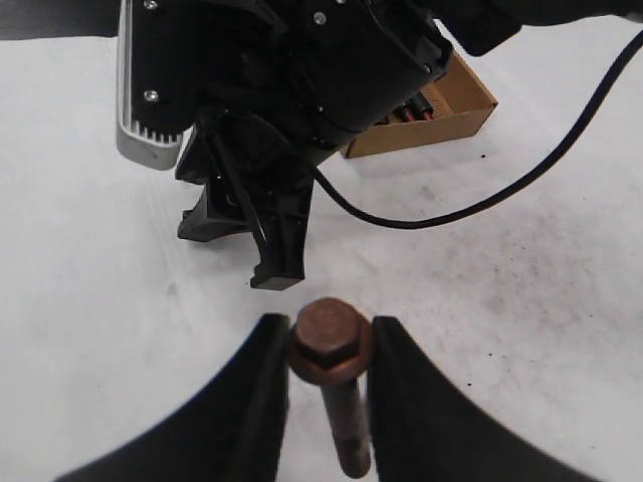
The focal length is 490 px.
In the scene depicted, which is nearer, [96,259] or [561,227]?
[96,259]

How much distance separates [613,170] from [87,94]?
494 millimetres

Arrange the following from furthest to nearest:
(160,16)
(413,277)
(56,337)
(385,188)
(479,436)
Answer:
(385,188) > (413,277) > (56,337) > (160,16) > (479,436)

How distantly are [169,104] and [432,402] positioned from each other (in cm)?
16.6

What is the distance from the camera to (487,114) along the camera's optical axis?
46.0 cm

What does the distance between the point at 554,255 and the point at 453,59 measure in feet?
0.698

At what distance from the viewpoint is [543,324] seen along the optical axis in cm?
36.6

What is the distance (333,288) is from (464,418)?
0.888ft

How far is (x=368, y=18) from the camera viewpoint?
198mm

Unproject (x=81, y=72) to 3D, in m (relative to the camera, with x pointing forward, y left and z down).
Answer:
(0.422, 0.203, -0.124)

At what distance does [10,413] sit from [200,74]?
0.659ft

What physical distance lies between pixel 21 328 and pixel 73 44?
27.2 cm

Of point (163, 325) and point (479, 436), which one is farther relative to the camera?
point (163, 325)

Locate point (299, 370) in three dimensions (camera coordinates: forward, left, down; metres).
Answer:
(0.107, 0.005, 0.032)

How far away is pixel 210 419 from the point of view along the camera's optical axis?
0.073 metres

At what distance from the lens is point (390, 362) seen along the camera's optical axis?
9.3 cm

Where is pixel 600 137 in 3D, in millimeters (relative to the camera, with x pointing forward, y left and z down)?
(530, -294, -87)

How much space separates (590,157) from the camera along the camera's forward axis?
0.505 metres

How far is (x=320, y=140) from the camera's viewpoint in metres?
0.240

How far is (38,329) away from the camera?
286 mm

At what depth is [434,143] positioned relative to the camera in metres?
0.461

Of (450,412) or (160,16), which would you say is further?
(160,16)

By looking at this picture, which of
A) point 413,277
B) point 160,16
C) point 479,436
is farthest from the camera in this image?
point 413,277
